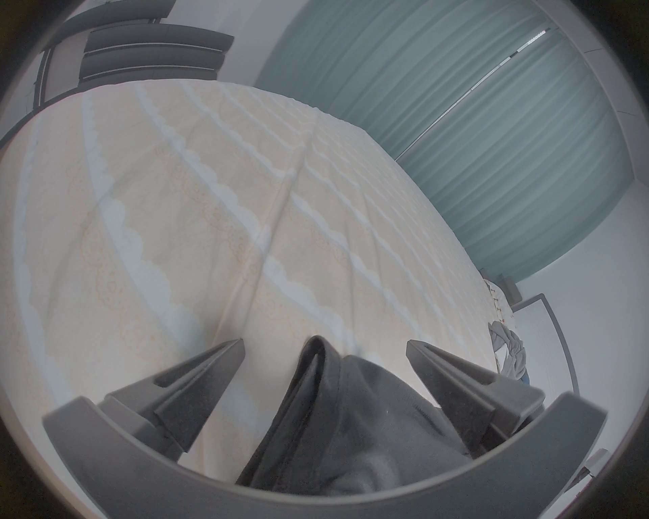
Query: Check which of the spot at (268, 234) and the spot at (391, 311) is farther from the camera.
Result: the spot at (391, 311)
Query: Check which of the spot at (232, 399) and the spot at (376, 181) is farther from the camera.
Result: the spot at (376, 181)
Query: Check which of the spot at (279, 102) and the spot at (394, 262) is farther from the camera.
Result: the spot at (279, 102)
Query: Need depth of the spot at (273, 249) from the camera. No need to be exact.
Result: 13 centimetres
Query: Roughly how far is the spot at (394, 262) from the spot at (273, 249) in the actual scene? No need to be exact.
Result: 17 centimetres
